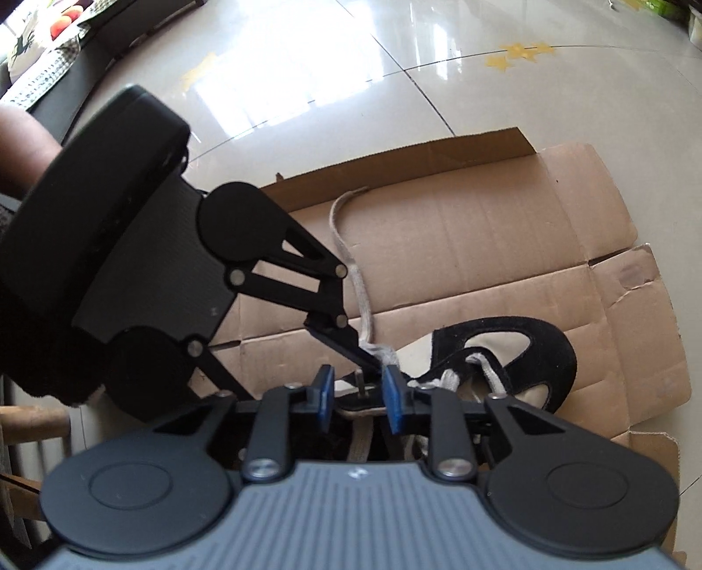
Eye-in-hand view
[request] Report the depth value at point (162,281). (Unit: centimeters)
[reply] 12.4
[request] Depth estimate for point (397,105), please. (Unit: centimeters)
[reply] 35.5
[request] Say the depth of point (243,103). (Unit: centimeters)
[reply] 43.5
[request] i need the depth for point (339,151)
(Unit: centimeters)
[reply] 34.9
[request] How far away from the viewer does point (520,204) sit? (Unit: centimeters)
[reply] 27.3
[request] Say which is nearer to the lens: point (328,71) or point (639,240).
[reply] point (639,240)
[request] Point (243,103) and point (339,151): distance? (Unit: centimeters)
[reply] 23.3
